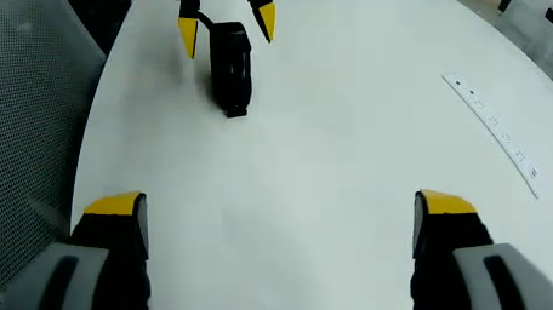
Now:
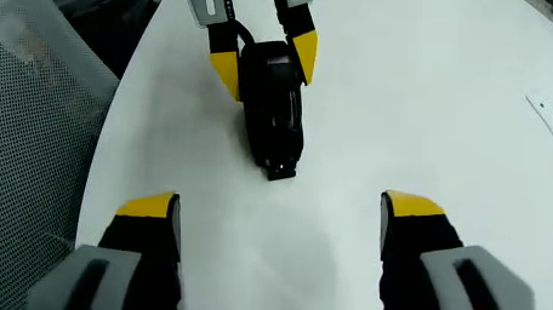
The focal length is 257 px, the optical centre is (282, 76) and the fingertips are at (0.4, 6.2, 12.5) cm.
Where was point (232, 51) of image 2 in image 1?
[196, 19]
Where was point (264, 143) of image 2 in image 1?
[224, 88]
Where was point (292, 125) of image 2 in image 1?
[244, 77]
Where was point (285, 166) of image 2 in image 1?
[239, 106]
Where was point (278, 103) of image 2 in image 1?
[235, 59]
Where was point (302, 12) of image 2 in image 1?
out of view
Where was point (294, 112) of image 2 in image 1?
[245, 68]
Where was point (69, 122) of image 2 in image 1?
[65, 96]
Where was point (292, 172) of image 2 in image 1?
[244, 111]
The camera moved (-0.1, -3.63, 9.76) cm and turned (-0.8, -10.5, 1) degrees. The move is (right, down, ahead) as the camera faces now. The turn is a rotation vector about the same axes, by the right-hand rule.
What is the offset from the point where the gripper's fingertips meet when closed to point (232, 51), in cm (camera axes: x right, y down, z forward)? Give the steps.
Same point in image 1: (196, 19)
Lens distortion: too large to triangulate
Depth: about 19.3 cm
Right of the camera = (x - centre x) * depth / focal length = (232 - 282) * 19.3 / 257 = -3.8 cm
Down from the camera = (y - centre y) * depth / focal length = (51 - 76) * 19.3 / 257 = -1.9 cm
From the fingertips = (right, down, depth) - fingertips = (-3.8, -1.9, 19.3) - (0.4, 6.2, 12.5) = (-4.2, -8.1, 6.8) cm
Between the fingers? no
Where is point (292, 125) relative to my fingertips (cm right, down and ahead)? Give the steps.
Same point in image 1: (244, 77)
Lens distortion: small
Corrected for the turn = (244, 77) rotated by (0.8, 10.5, -1) degrees = (291, 74)
Shift in y = 74 - 125 = -51 px
Pixels from centre = 74 - 76 = -2 px
Depth = (focal length * move down - pixels from centre * move ahead) / shift = (257 * (-3.63) - (-2) * 9.76) / (-51) = (-932.91 - (-19.52)) / (-51) = -913.39 / (-51) = 17.9 cm
Right of the camera = (x - centre x) * depth / focal length = (292 - 282) * 17.9 / 257 = 0.7 cm
Down from the camera = (y - centre y) * depth / focal length = (125 - 76) * 17.9 / 257 = 3.4 cm
From the fingertips = (right, down, depth) - fingertips = (0.7, 3.4, 17.9) - (0.4, 6.2, 12.5) = (0.3, -2.8, 5.4) cm
Between the fingers? no
